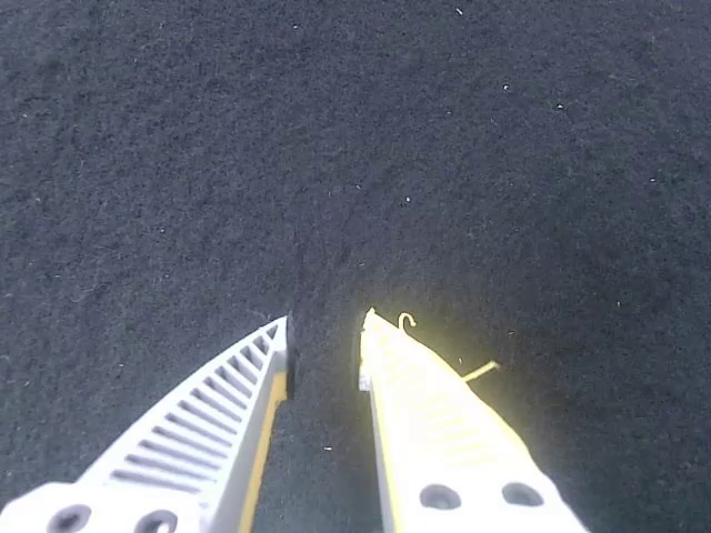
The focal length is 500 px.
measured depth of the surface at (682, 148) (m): 0.200
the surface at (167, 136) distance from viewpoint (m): 0.200
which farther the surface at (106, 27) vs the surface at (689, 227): surface at (106, 27)
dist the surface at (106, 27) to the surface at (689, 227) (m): 0.251
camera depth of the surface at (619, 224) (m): 0.186
